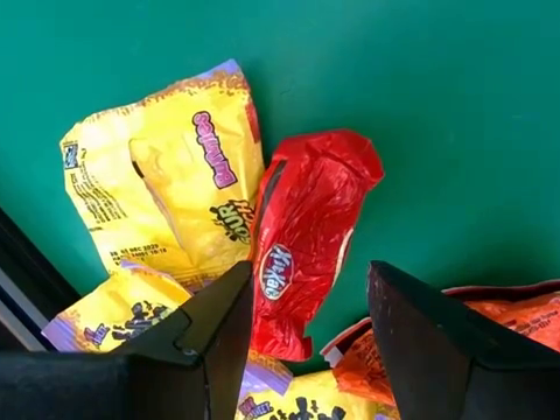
The estimated depth of the red packet at pixel <306, 257> from the camera is one hundred sixteen millimetres.
The offset in depth of the spot at pixel <43, 149> relative to the spot at pixel <281, 254> is twenty-seven millimetres.
The nearer to the camera, of the spot at pixel <14, 140> and the spot at pixel <475, 61>, is the spot at pixel <475, 61>.
